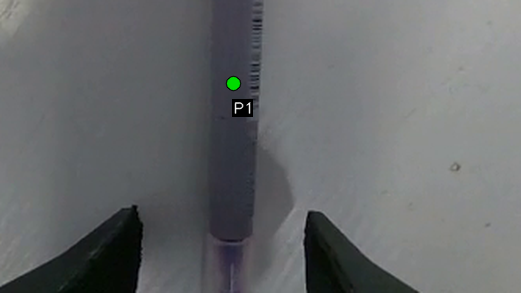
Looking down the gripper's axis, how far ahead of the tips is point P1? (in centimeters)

2.4

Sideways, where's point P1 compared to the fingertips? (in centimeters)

right: 0.3

